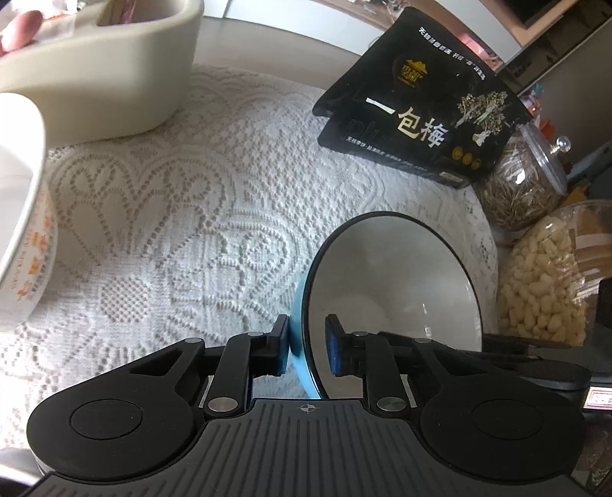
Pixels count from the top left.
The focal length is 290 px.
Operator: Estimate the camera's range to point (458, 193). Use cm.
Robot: I'd say 36.2 cm.
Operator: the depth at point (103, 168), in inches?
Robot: It's 6.7 in away.
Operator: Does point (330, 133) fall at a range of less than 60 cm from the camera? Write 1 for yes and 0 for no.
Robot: 1
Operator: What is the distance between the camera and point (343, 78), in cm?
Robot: I'd say 22.5 cm.
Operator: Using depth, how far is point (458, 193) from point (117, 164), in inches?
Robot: About 16.0 in.
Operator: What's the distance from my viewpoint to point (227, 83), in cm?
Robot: 25.2 cm from the camera.
